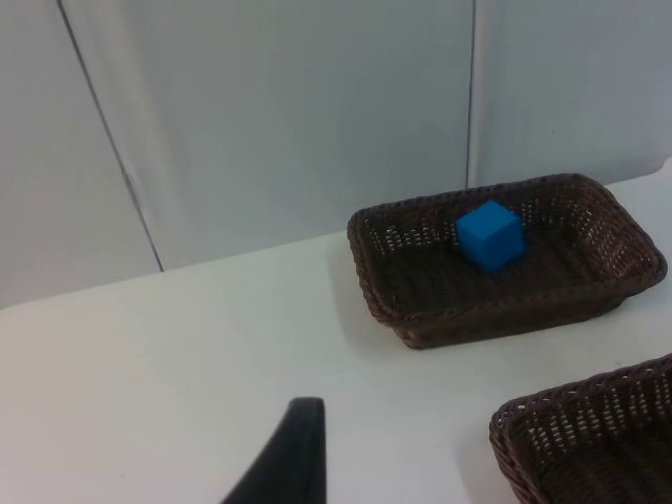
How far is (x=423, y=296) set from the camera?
0.692 meters

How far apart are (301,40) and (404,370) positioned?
347mm

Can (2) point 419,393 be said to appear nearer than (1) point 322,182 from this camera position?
Yes

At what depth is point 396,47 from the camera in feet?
2.237

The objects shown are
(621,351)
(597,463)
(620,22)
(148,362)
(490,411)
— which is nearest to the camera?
(597,463)

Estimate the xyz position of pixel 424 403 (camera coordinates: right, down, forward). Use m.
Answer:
(0.080, 0.132, 0.610)

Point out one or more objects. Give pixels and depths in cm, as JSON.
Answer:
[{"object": "blue cube", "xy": [489, 234], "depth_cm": 68.0}]

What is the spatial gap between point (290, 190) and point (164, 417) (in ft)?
0.964

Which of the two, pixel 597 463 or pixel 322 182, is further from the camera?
pixel 322 182

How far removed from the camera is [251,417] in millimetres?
617

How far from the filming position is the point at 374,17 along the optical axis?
65.6 cm

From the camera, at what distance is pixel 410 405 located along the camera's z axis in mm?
609

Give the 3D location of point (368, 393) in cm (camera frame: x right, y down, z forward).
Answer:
(2.7, 12.6, 62.5)

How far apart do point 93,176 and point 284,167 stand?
0.205 m

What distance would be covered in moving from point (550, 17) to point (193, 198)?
44.1 cm

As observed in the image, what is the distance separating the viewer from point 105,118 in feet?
2.144

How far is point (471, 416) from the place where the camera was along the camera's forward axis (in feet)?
1.951

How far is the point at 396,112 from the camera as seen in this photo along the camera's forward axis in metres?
0.731
